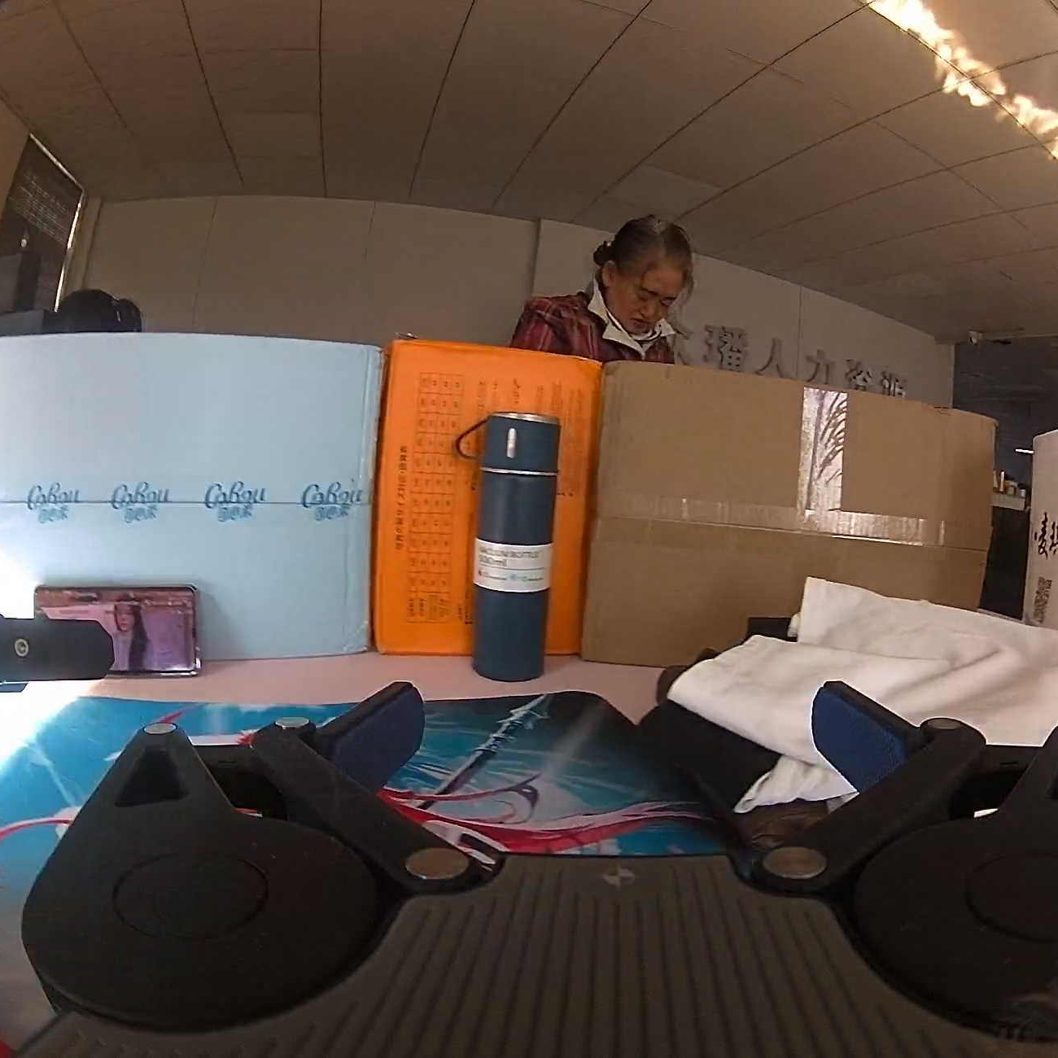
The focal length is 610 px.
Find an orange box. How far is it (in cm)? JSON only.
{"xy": [442, 387], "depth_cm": 51.8}
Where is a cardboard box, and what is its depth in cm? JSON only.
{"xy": [736, 487], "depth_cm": 54.4}
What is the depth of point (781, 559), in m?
0.55
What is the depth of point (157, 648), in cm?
38.7
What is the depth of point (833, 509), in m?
0.55
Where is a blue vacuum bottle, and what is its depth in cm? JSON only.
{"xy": [519, 456], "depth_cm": 47.8}
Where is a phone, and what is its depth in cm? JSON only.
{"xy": [148, 622], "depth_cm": 38.7}
